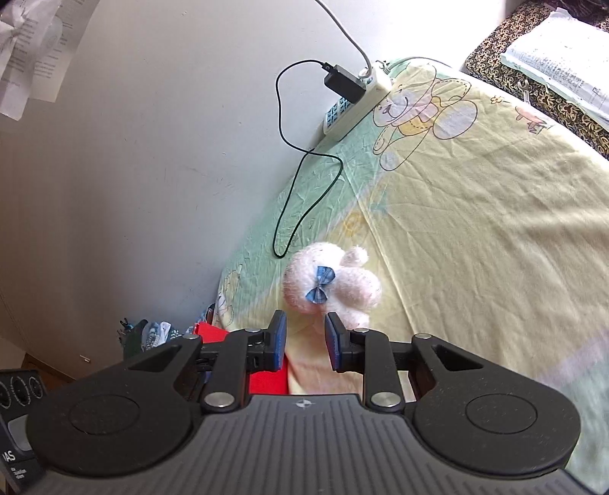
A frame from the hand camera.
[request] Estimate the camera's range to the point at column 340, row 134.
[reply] From the lens, the point at column 340, row 134 is about 50.6 centimeters away.
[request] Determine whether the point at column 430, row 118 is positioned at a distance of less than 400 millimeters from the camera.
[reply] Yep
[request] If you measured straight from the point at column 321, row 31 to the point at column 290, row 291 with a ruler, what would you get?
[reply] Straight-line distance, the point at column 321, row 31 to the point at column 290, row 291: 49.1 centimeters.
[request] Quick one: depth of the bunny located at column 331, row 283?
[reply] From the lens, the bunny located at column 331, row 283 is about 27.2 centimeters away.
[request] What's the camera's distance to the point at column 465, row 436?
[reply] From where the picture was taken, the point at column 465, row 436 is about 4.0 centimeters away.
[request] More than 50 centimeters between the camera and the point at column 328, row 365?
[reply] Nope
